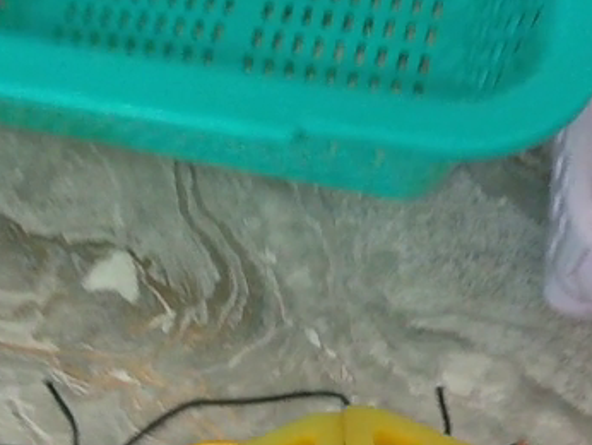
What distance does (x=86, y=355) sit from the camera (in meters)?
0.238

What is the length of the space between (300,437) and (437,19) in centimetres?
22.8

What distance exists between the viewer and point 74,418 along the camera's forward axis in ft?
0.751

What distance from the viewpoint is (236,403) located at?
0.223m

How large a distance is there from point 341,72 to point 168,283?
10.7 cm

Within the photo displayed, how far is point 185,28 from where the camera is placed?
0.290 metres

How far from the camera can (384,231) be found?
0.795 feet

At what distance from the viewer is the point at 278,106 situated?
0.144 metres

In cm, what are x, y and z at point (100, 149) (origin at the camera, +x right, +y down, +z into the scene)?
(-7.9, -3.0, 27.3)

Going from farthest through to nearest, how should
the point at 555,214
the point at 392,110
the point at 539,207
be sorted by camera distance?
the point at 539,207, the point at 555,214, the point at 392,110

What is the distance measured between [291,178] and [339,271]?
0.125 ft

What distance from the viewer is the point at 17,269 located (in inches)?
10.06

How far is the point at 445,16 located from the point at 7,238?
19.6cm

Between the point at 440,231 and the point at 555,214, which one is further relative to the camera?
the point at 440,231

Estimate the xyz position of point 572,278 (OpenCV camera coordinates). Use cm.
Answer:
(7.9, 1.6, 18.7)

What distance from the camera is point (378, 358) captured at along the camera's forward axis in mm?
224

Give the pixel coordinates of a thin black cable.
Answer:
(252, 399)

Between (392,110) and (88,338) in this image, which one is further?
(88,338)
